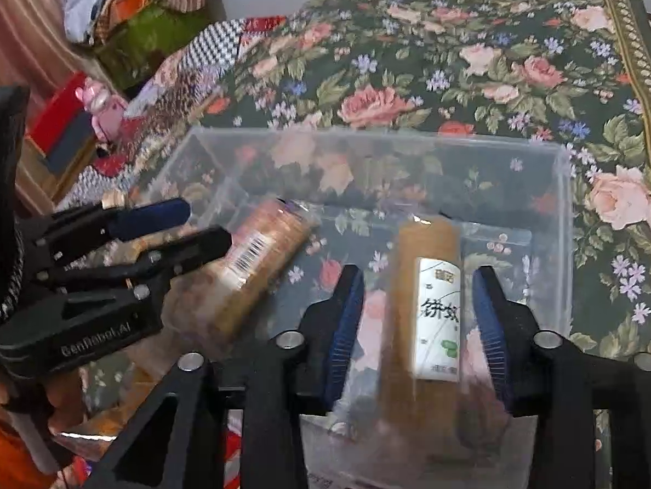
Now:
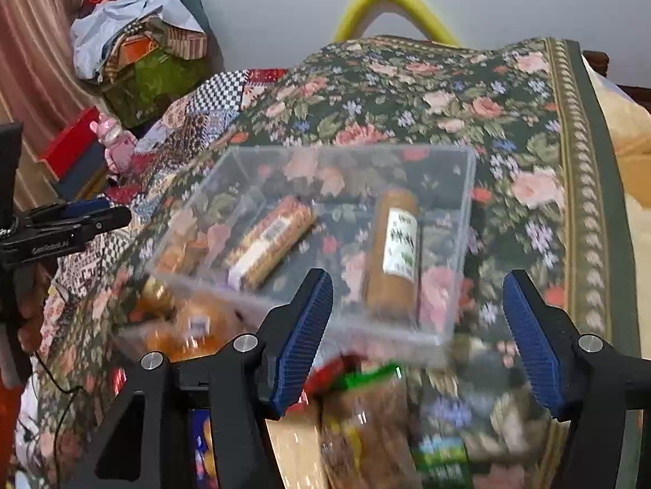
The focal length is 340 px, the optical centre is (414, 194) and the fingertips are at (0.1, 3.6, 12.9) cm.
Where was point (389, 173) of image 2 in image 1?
[417, 164]
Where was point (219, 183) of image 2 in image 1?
[191, 169]
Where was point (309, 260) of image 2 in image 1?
[303, 295]
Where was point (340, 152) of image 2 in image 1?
[345, 137]
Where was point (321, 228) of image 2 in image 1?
[319, 244]
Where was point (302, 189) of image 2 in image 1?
[295, 182]
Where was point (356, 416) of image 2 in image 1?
out of view
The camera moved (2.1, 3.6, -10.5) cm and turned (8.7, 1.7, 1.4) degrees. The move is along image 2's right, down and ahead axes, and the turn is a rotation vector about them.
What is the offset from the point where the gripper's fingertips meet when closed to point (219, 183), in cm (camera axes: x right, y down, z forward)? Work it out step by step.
Same point in image 1: (191, 169)
Lens distortion: too large to triangulate
Depth ≈ 29.7 cm
Right of the camera ≈ -19.4 cm
Down from the camera ≈ -1.1 cm
From the fingertips = (right, down, depth) - fingertips = (-19.4, -1.1, 29.7) - (0.1, 3.6, 12.9) = (-19.5, -4.7, 16.8) cm
Between the fingers? no
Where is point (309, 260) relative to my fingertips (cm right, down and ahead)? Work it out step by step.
Same point in image 1: (303, 295)
Lens distortion: small
Without the rotation = (303, 295) rotated by (-8.7, -1.7, -1.4) degrees = (288, 359)
Shift in y = 359 - 260 = 99 px
Pixels from centre = 359 - 194 = 165 px
Depth = (focal length * move down - pixels from centre * move ahead) / shift = (340 * 3.6 - 165 * (-10.5)) / 99 = (1224 - (-1732.5)) / 99 = 2956.5 / 99 = 29.9 cm
Right of the camera ≈ -9.6 cm
Down from the camera ≈ 6.0 cm
From the fingertips = (right, down, depth) - fingertips = (-9.6, 6.0, 29.9) - (0.1, 3.6, 12.9) = (-9.7, 2.4, 17.0) cm
Between the fingers? no
